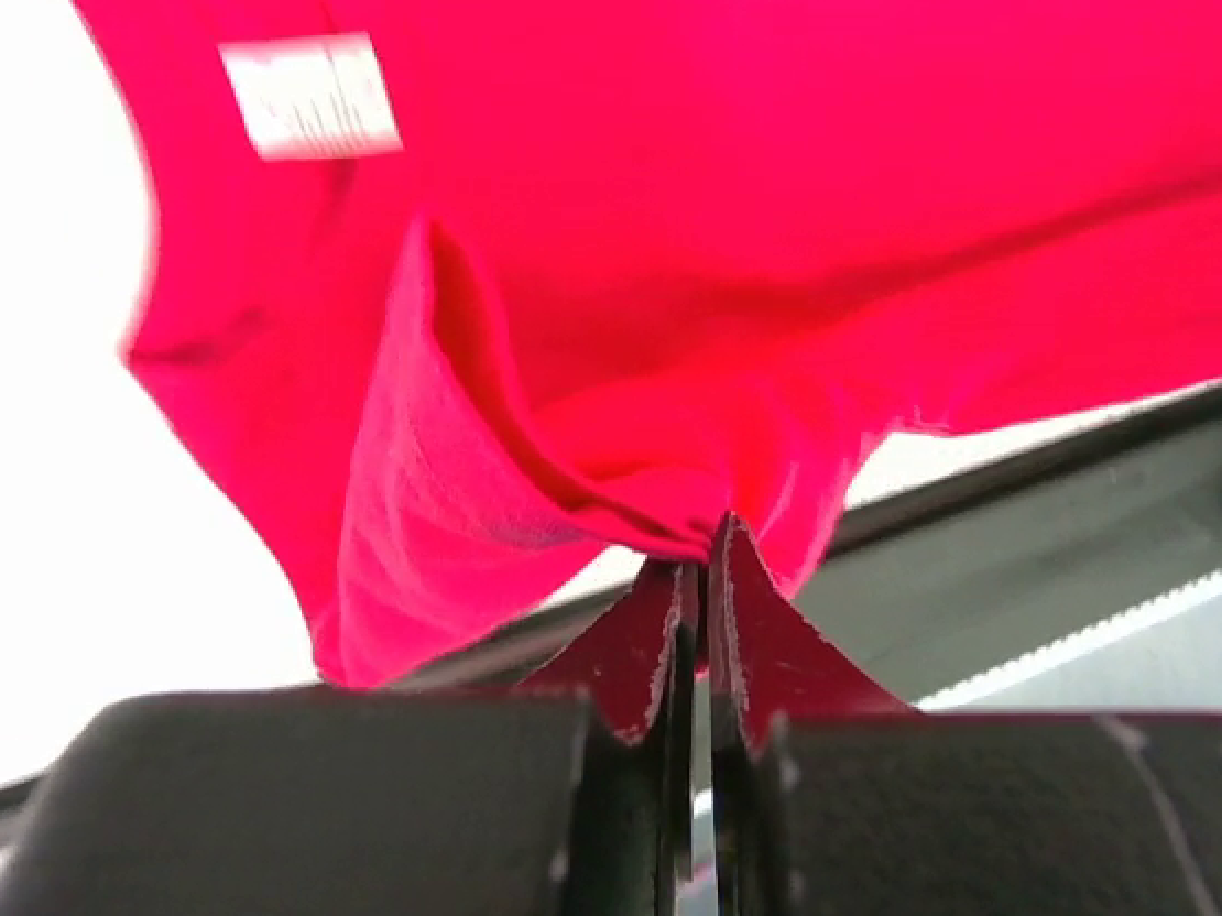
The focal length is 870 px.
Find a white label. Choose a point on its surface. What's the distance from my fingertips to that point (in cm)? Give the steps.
Where the fingertips would meet: pixel (704, 534), depth ~ 14.9 cm
White label: pixel (311, 95), depth ~ 24.2 cm
Ahead = object depth - fingertip depth = 24.2 - 14.9 = 9.3 cm
Right of the fingertips ~ -11.2 cm
Down from the fingertips ~ -11.2 cm
Distance = sqrt(ahead**2 + right**2 + down**2) = sqrt(9.3**2 + (-11.2)**2 + (-11.2)**2) = 18.4 cm
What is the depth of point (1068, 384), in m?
0.35
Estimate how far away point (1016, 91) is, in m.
0.32
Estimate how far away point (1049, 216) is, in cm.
34.2
